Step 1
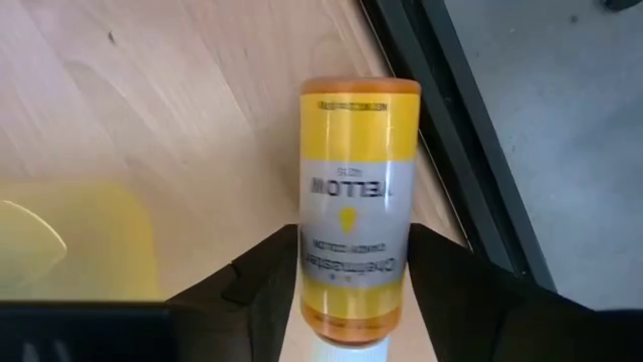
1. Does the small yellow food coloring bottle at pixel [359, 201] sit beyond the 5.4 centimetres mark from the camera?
yes
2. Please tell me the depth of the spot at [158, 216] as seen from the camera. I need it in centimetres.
Somewhere near 12.7 centimetres.
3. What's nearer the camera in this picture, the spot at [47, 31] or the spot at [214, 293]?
Closer: the spot at [214, 293]
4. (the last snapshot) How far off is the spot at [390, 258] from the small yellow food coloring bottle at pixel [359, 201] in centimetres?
Straight line: 2.0 centimetres.
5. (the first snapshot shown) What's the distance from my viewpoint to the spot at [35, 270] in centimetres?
Depth: 13.0 centimetres.
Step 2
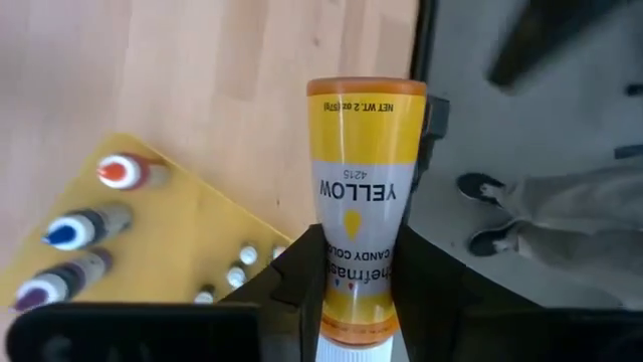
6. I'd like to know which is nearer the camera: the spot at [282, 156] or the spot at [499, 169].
The spot at [282, 156] sits closer.
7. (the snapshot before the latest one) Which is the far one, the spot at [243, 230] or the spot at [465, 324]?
The spot at [243, 230] sits farther back.
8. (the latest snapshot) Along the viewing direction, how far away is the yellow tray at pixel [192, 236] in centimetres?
Roughly 37.3 centimetres.
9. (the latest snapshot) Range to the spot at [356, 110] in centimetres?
It's about 8.8 centimetres away.
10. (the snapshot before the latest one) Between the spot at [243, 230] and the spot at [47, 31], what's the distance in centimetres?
About 9.8 centimetres, straight-line.
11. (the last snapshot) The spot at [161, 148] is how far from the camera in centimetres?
It's roughly 36.4 centimetres from the lens.
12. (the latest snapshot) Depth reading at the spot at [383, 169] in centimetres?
Roughly 9.1 centimetres from the viewpoint.
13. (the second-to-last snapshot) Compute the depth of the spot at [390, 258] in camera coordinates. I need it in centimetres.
About 9.4 centimetres from the camera.
